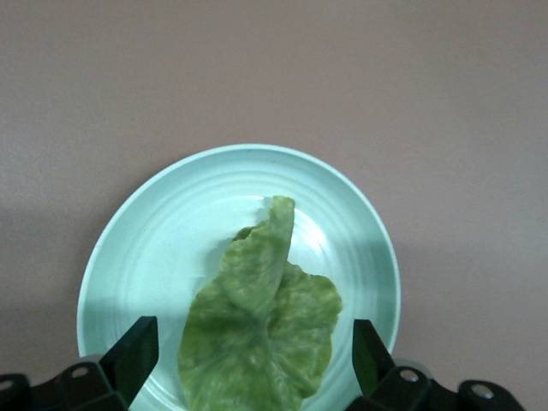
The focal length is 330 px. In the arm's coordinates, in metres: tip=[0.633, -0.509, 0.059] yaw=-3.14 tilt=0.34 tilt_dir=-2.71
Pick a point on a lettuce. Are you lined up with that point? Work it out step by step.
Lettuce: pixel (255, 347)
Spot straight below the gripper: (239, 313)
Error right in the picture ≈ 0.011 m
Error up in the picture ≈ -0.023 m
Picture right, in the arm's axes = (cos(yaw), sin(yaw)) = (cos(-3.14), sin(-3.14)) = (-1.000, -0.002)
Picture up, in the arm's axes = (-sin(yaw), cos(yaw)) = (0.002, -1.000)
Move = error right · picture right + error up · picture up = 0.011 · (-1.000, -0.002) + (-0.023) · (0.002, -1.000) = (-0.011, 0.023) m
New position = tip + move = (0.633, -0.509) + (-0.011, 0.023) = (0.622, -0.486) m
Distance to move = √((-0.011)² + 0.023²) = 0.025 m
Lined up (within 0.02 m)? 0.025 ≥ 0.02, so no
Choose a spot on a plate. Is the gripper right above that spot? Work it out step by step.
Plate: pixel (163, 244)
Spot straight below the gripper: (239, 313)
Error right in the picture ≈ -0.045 m
Error up in the picture ≈ 0.044 m
Picture right, in the arm's axes = (cos(yaw), sin(yaw)) = (cos(-3.14), sin(-3.14)) = (-1.000, -0.002)
Picture up, in the arm's axes = (-sin(yaw), cos(yaw)) = (0.002, -1.000)
Move = error right · picture right + error up · picture up = -0.045 · (-1.000, -0.002) + 0.044 · (0.002, -1.000) = (0.045, -0.044) m
New position = tip + move = (0.633, -0.509) + (0.045, -0.044) = (0.678, -0.553) m
Distance to move = √(0.045² + (-0.044)²) = 0.063 m
Lined up (within 0.02 m)? 0.063 ≥ 0.02, so no
